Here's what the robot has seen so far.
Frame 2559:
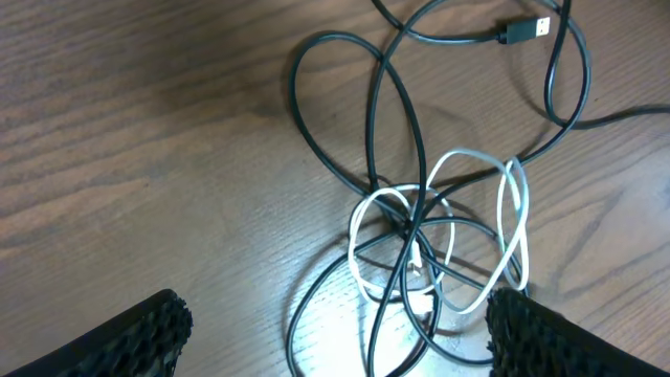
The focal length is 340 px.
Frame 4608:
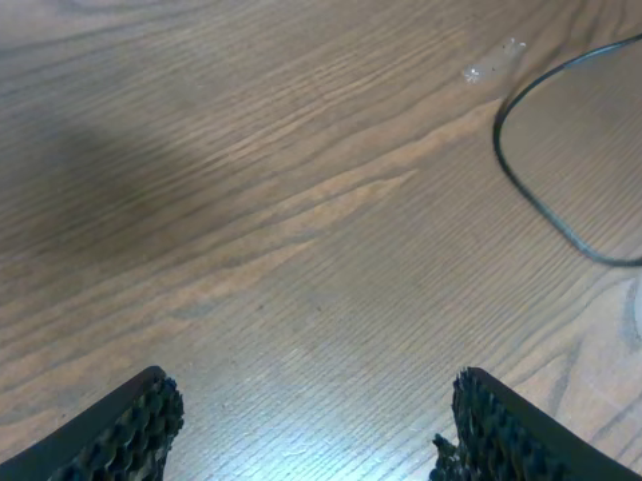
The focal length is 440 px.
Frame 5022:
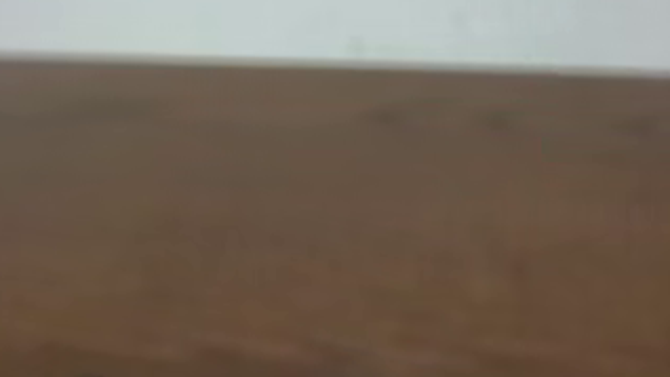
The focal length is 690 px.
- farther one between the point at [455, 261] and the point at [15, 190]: The point at [15, 190]
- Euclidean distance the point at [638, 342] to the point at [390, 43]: 363 mm
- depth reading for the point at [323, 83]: 586 mm
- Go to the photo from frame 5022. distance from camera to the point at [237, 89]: 584 mm
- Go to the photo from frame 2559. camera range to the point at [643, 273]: 284 mm
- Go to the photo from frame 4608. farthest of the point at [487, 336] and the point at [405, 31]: The point at [405, 31]
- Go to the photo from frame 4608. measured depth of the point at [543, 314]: 335 mm
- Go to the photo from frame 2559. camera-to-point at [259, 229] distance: 231 mm
